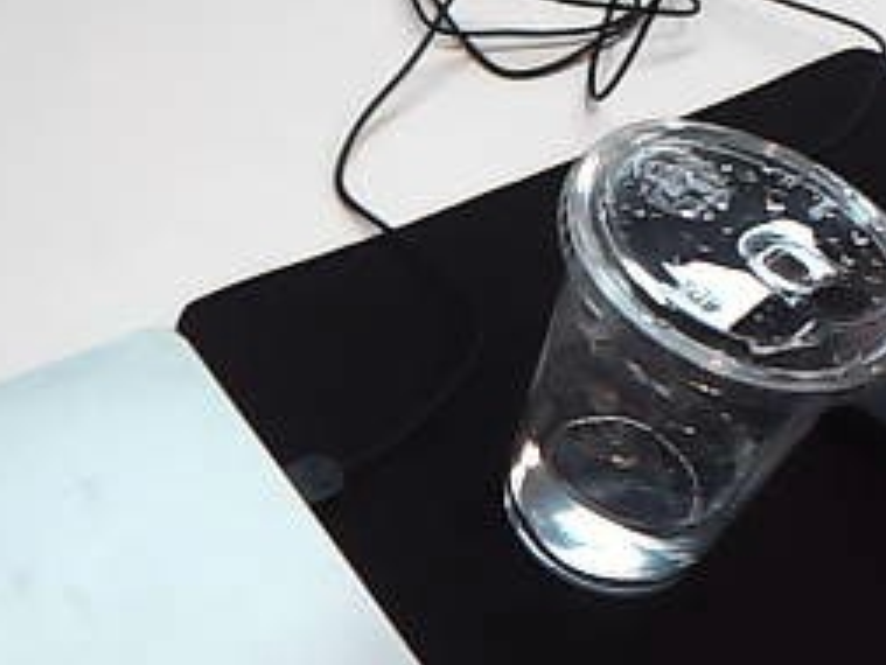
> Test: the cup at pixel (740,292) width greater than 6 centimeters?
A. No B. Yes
B
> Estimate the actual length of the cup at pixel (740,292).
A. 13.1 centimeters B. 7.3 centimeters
A
